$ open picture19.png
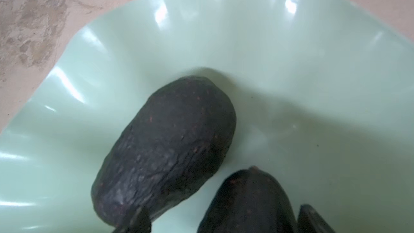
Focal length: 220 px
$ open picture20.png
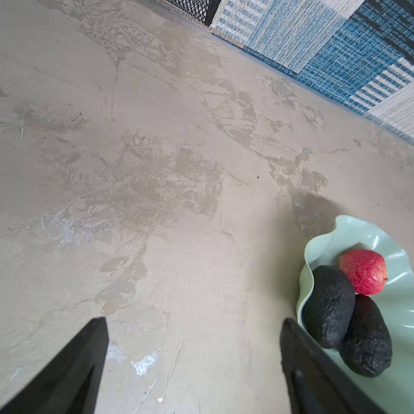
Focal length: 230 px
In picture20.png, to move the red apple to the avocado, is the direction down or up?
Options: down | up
down
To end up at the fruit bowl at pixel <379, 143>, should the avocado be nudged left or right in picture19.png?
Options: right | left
right
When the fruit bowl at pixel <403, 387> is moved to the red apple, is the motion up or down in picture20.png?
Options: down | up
up
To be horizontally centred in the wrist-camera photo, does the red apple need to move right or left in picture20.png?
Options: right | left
left
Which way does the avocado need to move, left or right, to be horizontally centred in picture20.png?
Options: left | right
left
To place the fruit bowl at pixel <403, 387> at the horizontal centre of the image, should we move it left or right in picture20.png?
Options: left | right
left
